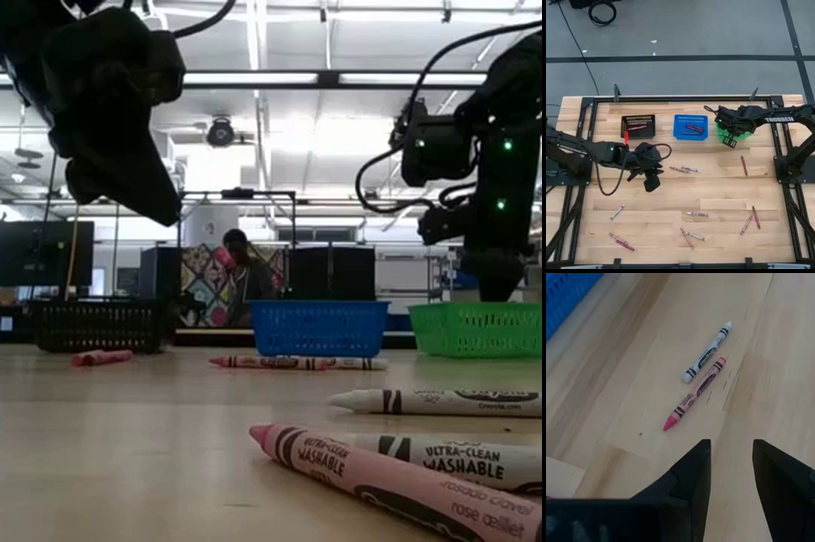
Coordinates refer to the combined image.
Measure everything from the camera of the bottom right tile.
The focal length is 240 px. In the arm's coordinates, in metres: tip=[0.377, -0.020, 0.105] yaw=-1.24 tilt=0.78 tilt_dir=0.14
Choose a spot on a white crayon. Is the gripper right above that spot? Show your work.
White crayon: at (707, 351)
Where the gripper would land: (703, 482)
Gap right in the image: about 0.000 m
Gap up in the image: about 0.124 m
Image right, in the arm's axes = (cos(yaw), sin(yaw)) = (cos(-1.24), sin(-1.24)) = (0.325, -0.946)
Image up, in the arm's axes = (-sin(yaw), cos(yaw)) = (0.946, 0.325)
Move = gap right * image right + gap up * image up = 0.000 * (0.325, -0.946) + 0.124 * (0.946, 0.325) = (0.117, 0.040) m
New position = tip + move = (0.377, -0.020) + (0.117, 0.040) = (0.494, 0.020) m
Length of the move = sqrt(0.117^2 + 0.040^2) = 0.124 m
Lined up (within 0.02 m)? 0.124 >= 0.02, so no
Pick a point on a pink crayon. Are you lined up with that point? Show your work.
Pink crayon: at (695, 392)
Where the gripper would land: (703, 482)
Gap right in the image: about -0.010 m
Gap up in the image: about 0.081 m
Image right, in the arm's axes = (cos(yaw), sin(yaw)) = (cos(-1.24), sin(-1.24)) = (0.325, -0.946)
Image up, in the arm's axes = (-sin(yaw), cos(yaw)) = (0.946, 0.325)
Move = gap right * image right + gap up * image up = -0.010 * (0.325, -0.946) + 0.081 * (0.946, 0.325) = (0.073, 0.036) m
New position = tip + move = (0.377, -0.020) + (0.073, 0.036) = (0.450, 0.016) m
Length of the move = sqrt(0.073^2 + 0.036^2) = 0.081 m
Lined up (within 0.02 m)? 0.081 >= 0.02, so no
